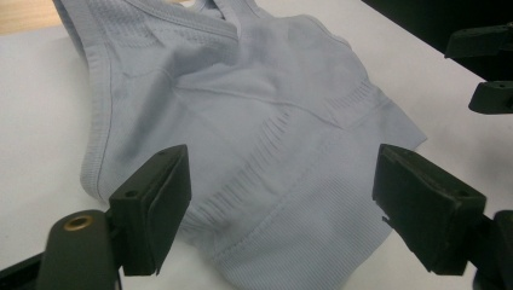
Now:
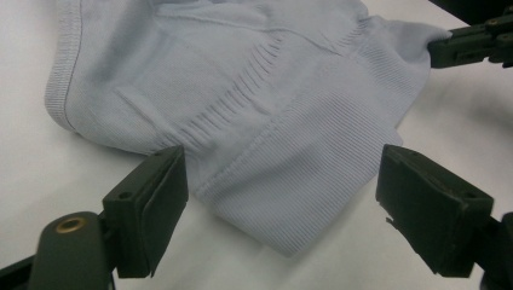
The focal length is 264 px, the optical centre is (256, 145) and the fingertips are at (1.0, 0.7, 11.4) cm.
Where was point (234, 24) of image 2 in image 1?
[245, 96]
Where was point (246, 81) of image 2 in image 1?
[256, 159]
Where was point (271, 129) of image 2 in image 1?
[279, 209]
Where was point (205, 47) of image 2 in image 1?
[218, 121]
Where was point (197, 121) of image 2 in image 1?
[214, 200]
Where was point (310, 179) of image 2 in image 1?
[314, 253]
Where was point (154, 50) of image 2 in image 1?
[173, 123]
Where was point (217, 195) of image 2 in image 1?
[230, 264]
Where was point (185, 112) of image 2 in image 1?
[204, 192]
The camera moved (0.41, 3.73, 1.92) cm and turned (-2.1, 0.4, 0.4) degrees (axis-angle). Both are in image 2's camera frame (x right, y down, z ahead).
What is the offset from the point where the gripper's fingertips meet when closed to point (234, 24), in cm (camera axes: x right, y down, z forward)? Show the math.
In image 1: (245, 96)
Lens distortion: small
Corrected for the turn = (245, 96) rotated by (2.1, -0.4, -0.4) degrees = (243, 86)
Disparity in y = 86 − 24 = 62 px
Pixels from centre = 86 − 145 = -59 px
Depth = (focal length × move down − pixels from centre × move ahead) ÷ disparity = (264 × 3.73 − (-59) × 1.92) ÷ 62 = (984.72 − (-113.28)) ÷ 62 = 1098 ÷ 62 = 17.7 cm
Right of the camera = (x − centre x) × depth ÷ focal length = (234 − 256) × 17.7 ÷ 264 = -1.5 cm
Down from the camera = (y − centre y) × depth ÷ focal length = (24 − 145) × 17.7 ÷ 264 = -8.1 cm
From the fingertips = (right, down, depth) − fingertips = (-1.5, -8.1, 17.7) − (1.0, 0.7, 11.4) = (-2.5, -8.8, 6.3) cm
Is that point where the fingertips would close? no
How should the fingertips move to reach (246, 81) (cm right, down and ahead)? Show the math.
In image 1: (256, 159)
Lens distortion: small
Corrected for the turn = (256, 159) rotated by (2.1, -0.4, -0.4) degrees = (254, 149)
Disparity in y = 149 − 81 = 68 px
Pixels from centre = 149 − 145 = 4 px
Depth = (focal length × move down − pixels from centre × move ahead) ÷ disparity = (264 × 3.73 − 4 × 1.92) ÷ 68 = (984.72 − 7.68) ÷ 68 = 977.04 ÷ 68 = 14.4 cm
Right of the camera = (x − centre x) × depth ÷ focal length = (246 − 256) × 14.4 ÷ 264 = -0.5 cm
Down from the camera = (y − centre y) × depth ÷ focal length = (81 − 145) × 14.4 ÷ 264 = -3.5 cm
From the fingertips = (right, down, depth) − fingertips = (-0.5, -3.5, 14.4) − (1.0, 0.7, 11.4) = (-1.5, -4.2, 3.0) cm
Is that point where the fingertips would close? no
